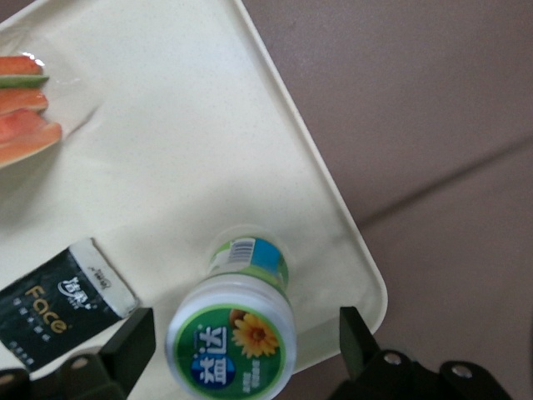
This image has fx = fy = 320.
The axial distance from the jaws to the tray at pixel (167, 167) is 5 cm.
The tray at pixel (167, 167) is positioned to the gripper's left.
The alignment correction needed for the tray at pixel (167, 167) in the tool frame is 5 cm to the left and 7 cm up.
